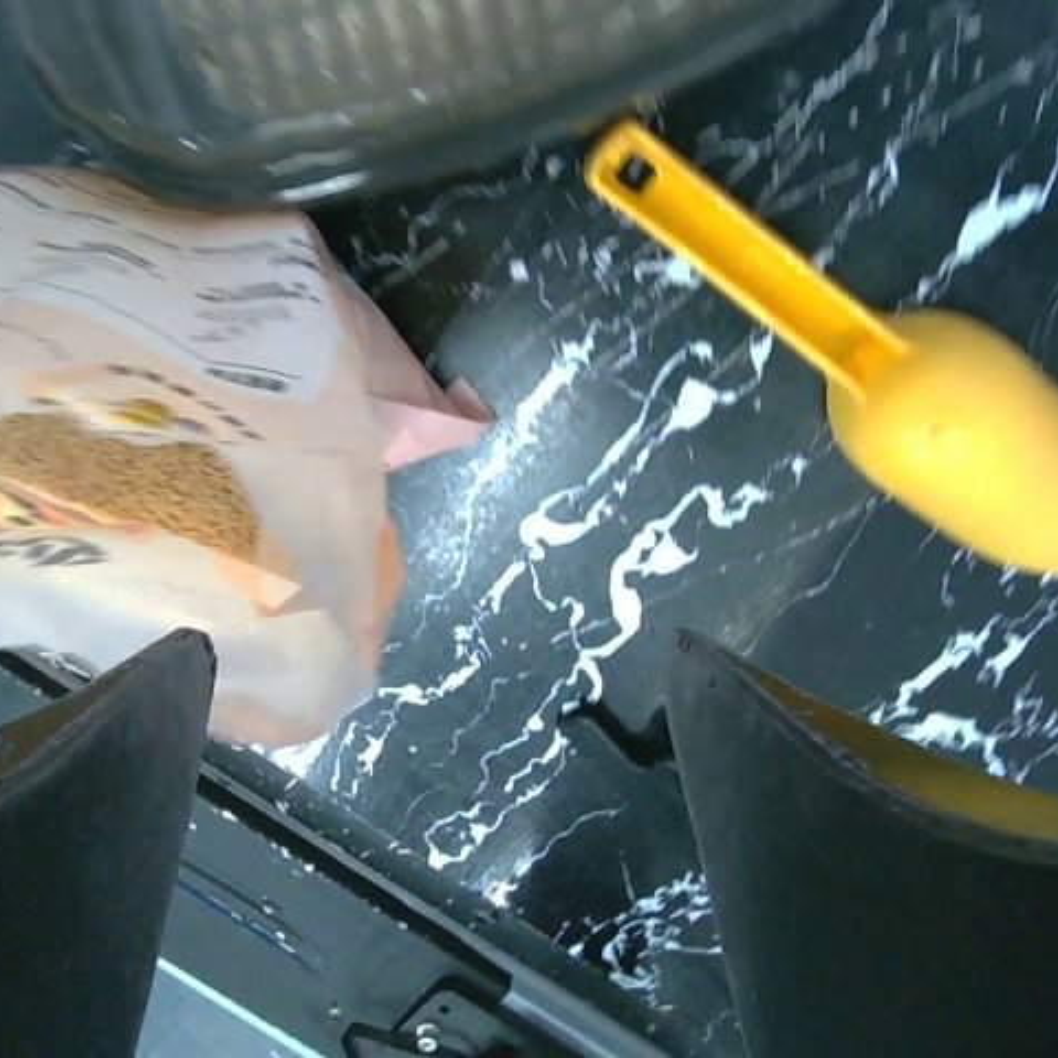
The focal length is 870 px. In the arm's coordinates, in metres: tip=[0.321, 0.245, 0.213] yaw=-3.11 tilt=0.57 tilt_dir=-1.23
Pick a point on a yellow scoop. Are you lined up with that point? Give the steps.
Yellow scoop: at (944, 413)
Where the gripper would land: (546, 423)
Offset right in the picture ≈ 0.128 m
Offset up in the picture ≈ 0.015 m
Picture right, in the arm's axes = (cos(yaw), sin(yaw)) = (cos(-3.11), sin(-3.11)) = (-1.000, -0.032)
Picture up, in the arm's axes = (-sin(yaw), cos(yaw)) = (0.032, -1.000)
Move = offset right × picture right + offset up × picture up = 0.128 × (-1.000, -0.032) + 0.015 × (0.032, -1.000) = (-0.128, -0.019) m
Target = tip + move = (0.321, 0.245) + (-0.128, -0.019) = (0.193, 0.226) m
Length of the move = √((-0.128)² + (-0.019)²) = 0.129 m
Lined up (within 0.02 m)? 0.129 ≥ 0.02, so no
